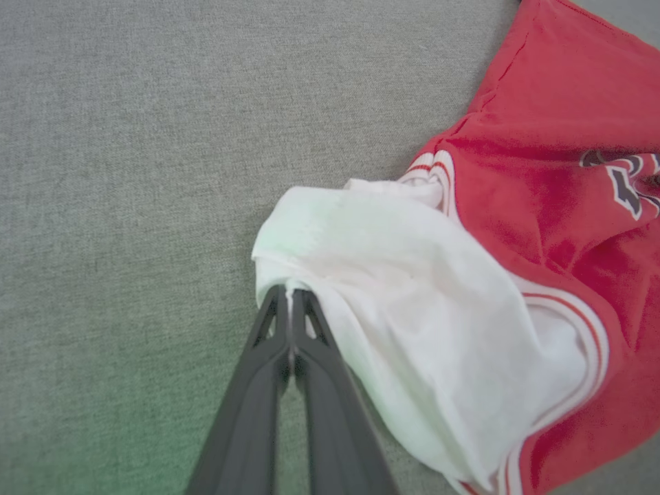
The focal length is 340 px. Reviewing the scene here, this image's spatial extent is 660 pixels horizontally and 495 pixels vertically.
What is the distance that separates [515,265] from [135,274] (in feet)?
0.47

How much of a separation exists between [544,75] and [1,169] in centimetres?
27.4

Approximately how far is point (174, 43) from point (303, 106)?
78 millimetres

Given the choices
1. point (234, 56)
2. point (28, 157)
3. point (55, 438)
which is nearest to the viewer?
point (55, 438)

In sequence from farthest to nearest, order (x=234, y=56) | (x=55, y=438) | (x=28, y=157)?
(x=234, y=56) → (x=28, y=157) → (x=55, y=438)

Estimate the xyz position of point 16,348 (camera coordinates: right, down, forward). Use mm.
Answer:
(-103, 34, 100)

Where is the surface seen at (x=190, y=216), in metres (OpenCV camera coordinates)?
(-0.055, -0.012, 0.127)

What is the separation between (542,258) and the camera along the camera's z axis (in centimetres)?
14.6

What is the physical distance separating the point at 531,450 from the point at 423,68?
6.92 inches

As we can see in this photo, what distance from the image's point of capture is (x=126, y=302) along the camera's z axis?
4.40 inches

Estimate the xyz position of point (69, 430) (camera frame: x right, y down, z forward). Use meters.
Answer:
(-0.081, 0.057, 0.097)

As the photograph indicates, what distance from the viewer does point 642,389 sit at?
13.6 cm

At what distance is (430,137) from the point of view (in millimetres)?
162

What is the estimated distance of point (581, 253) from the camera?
0.497 feet

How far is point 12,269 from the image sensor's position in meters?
0.11

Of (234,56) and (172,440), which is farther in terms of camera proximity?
(234,56)

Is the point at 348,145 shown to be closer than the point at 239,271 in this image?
No

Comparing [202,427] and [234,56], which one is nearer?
[202,427]

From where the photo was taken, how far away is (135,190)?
12.6 cm

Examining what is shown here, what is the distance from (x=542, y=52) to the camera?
0.21m

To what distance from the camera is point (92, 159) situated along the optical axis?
5.01 inches

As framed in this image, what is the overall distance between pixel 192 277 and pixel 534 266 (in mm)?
132

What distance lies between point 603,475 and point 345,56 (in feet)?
0.69
